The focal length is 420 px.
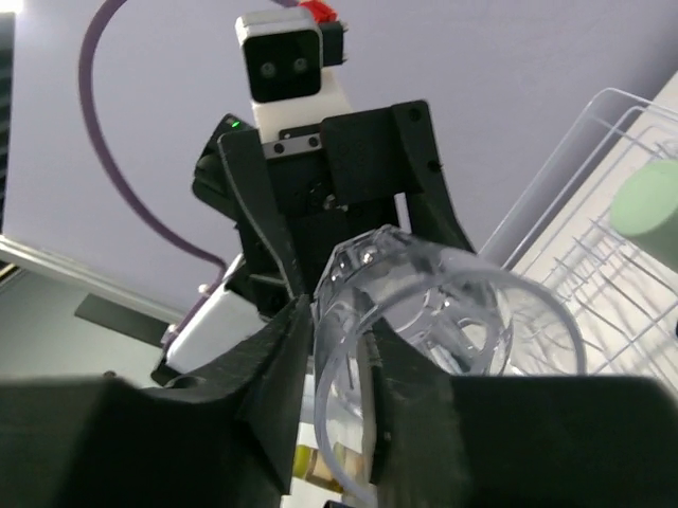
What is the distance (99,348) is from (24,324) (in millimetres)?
539

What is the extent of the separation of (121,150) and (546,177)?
0.697m

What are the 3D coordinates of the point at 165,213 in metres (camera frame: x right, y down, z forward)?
(-0.327, -0.069, 0.746)

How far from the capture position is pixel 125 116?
65.9 cm

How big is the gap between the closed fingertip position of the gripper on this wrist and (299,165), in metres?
0.116

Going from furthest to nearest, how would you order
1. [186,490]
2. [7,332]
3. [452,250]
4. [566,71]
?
[7,332]
[566,71]
[452,250]
[186,490]

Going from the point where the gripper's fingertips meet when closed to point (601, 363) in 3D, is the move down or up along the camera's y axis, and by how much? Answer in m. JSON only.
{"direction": "down", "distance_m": 0.107}

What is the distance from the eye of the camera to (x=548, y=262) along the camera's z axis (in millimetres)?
619

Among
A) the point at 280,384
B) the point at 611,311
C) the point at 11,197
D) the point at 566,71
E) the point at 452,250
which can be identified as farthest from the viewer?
the point at 11,197

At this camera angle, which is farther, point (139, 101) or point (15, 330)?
point (15, 330)

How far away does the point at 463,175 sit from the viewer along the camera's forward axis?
66.6cm

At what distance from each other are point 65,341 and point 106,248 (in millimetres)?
2609

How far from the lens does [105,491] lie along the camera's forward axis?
3.8 centimetres

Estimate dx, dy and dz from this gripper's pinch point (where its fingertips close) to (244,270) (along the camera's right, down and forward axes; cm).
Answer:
(-8.3, -0.2, 20.9)

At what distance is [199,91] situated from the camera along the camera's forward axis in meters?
0.628

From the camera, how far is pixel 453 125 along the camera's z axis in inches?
24.68

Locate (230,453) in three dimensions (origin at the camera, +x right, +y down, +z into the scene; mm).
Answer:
(-19, 32, 66)

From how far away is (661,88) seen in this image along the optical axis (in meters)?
0.576

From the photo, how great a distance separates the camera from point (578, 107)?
1.963 feet

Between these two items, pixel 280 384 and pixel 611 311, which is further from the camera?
pixel 611 311

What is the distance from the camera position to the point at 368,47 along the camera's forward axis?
0.580 m

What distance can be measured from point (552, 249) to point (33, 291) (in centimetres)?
352.1

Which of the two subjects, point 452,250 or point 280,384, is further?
point 452,250

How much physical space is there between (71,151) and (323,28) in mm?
668

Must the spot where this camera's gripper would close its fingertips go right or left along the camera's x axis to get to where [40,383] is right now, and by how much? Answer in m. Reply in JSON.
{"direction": "left", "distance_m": 0.019}

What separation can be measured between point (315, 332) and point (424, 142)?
4.87 inches

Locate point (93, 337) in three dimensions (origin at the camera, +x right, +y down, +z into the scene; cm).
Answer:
(-178.8, 60.6, 290.2)
